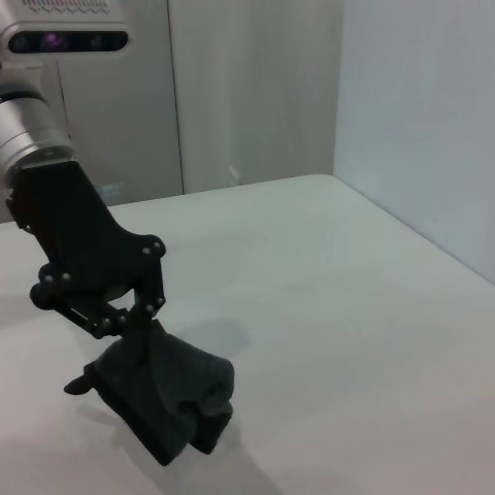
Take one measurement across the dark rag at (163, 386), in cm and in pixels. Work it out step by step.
Physical size ≈ 6.2 cm
Edge pixels: (132, 428), (194, 346)
Size in the image = √((194 - 132)² + (428 - 346)²) = 103 px
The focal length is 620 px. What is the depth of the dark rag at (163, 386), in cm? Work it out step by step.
Depth = focal length · physical size / size in the image = 620 · 6.2 / 103 = 37.3 cm
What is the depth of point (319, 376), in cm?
51.5
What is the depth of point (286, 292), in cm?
62.6
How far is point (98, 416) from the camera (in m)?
0.472
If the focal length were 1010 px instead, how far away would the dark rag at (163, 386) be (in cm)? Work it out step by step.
Depth = focal length · physical size / size in the image = 1010 · 6.2 / 103 = 60.8 cm
